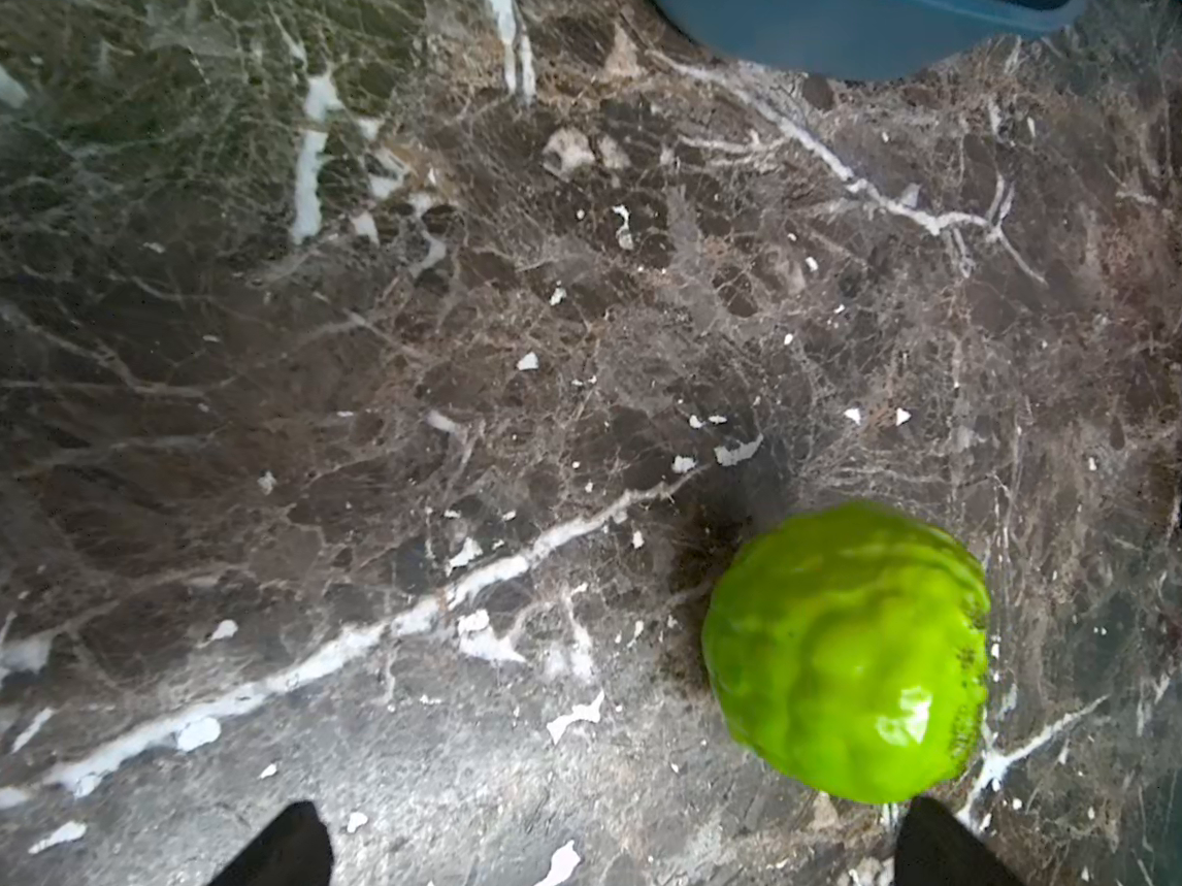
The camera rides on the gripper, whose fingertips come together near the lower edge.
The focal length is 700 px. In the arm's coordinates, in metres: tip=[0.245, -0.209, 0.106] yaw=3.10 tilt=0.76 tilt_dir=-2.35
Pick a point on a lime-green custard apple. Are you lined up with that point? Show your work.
Lime-green custard apple: pixel (847, 618)
Spot straight below the gripper: (408, 681)
Error right in the picture ≈ 0.083 m
Error up in the picture ≈ 0.015 m
Picture right, in the arm's axes = (cos(yaw), sin(yaw)) = (cos(3.10), sin(3.10)) = (-0.999, 0.042)
Picture up, in the arm's axes = (-sin(yaw), cos(yaw)) = (-0.042, -0.999)
Move = error right × picture right + error up × picture up = 0.083 × (-0.999, 0.042) + 0.015 × (-0.042, -0.999) = (-0.084, -0.011) m
New position = tip + move = (0.245, -0.209) + (-0.084, -0.011) = (0.161, -0.220) m
Length of the move = √((-0.084)² + (-0.011)²) = 0.085 m
Lined up (within 0.02 m)? 0.085 ≥ 0.02, so no
